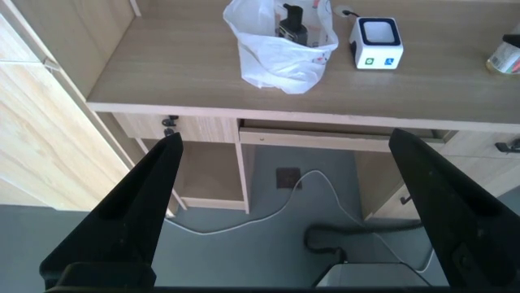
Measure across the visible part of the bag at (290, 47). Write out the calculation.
True span: about 20.6 cm
Endpoints: (238, 47), (337, 47)
Span in pixels = 337 - 238 = 99 px
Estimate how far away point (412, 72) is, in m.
0.607
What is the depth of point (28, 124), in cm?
61.2
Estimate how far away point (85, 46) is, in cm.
54.9
